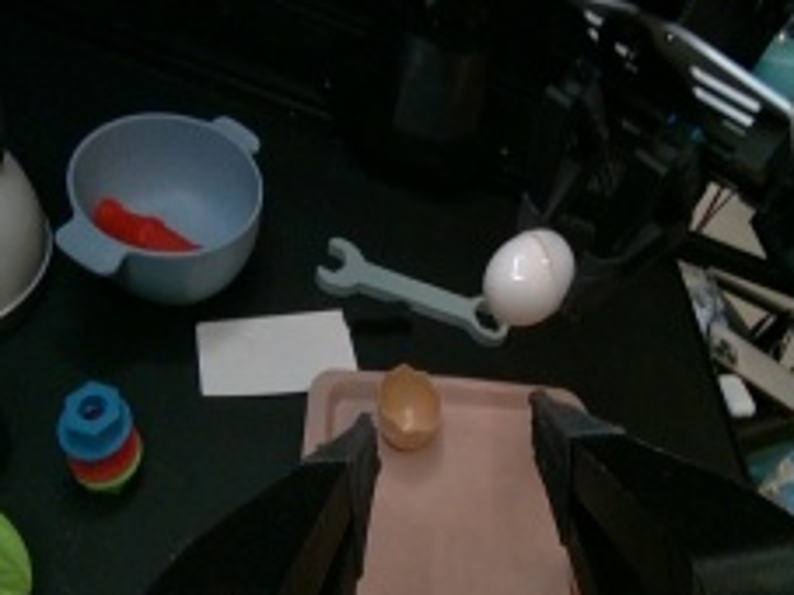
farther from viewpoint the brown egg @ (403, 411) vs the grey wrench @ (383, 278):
grey wrench
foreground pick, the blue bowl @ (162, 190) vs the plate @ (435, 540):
plate
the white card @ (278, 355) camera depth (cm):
37.6
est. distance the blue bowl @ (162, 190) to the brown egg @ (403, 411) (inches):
8.6
